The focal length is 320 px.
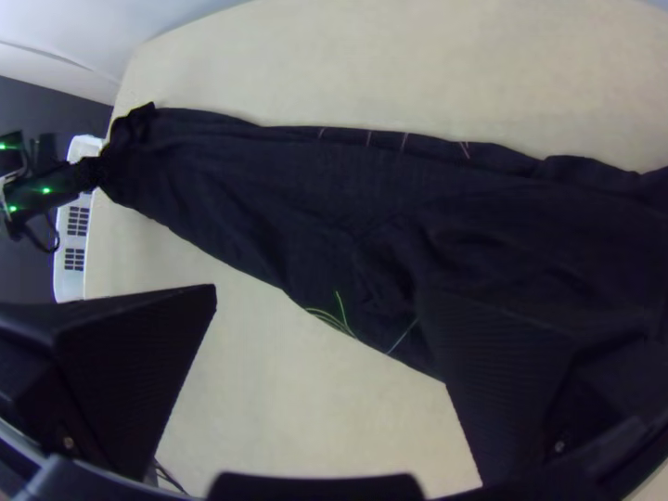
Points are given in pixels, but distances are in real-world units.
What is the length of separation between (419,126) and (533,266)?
0.412 feet

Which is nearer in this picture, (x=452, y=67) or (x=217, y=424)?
(x=452, y=67)

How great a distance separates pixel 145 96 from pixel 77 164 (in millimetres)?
191

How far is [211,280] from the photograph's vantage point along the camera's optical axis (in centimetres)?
32.4

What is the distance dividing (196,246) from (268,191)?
0.420 feet

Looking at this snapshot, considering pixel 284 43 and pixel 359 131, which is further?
pixel 284 43

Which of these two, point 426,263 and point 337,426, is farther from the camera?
point 337,426

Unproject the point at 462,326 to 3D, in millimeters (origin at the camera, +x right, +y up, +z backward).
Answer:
(35, -21, -80)

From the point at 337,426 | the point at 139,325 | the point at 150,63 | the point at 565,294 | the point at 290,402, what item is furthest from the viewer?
the point at 150,63

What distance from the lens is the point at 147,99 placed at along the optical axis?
0.42 metres

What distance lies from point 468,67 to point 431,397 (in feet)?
0.80

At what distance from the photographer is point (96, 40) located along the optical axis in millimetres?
439

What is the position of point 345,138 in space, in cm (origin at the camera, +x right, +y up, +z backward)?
(0.9, 8.6, -23.6)

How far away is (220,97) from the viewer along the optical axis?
322 millimetres

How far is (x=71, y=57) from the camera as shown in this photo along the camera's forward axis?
521 mm

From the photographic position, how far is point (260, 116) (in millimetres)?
289

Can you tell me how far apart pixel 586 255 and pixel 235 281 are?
29.6cm

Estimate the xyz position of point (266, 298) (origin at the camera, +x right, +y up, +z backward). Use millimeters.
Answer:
(-61, -44, -285)

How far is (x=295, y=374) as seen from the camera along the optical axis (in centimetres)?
27.0

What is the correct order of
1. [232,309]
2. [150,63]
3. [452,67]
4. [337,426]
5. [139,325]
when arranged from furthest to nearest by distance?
[150,63] > [232,309] > [337,426] > [452,67] > [139,325]

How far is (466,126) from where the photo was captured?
0.645ft

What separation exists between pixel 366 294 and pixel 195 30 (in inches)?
17.78

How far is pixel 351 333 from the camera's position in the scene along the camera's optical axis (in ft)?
0.74
